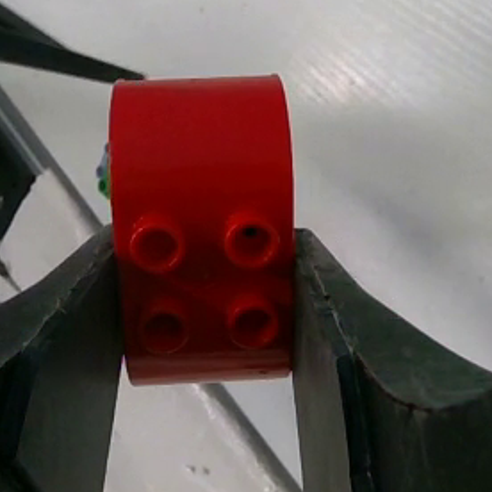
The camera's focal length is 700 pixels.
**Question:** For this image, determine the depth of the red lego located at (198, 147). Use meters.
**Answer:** ~0.126 m.

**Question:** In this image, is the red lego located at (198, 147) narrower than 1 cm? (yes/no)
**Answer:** No.

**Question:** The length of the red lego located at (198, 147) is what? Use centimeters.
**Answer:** ~5.9 cm.

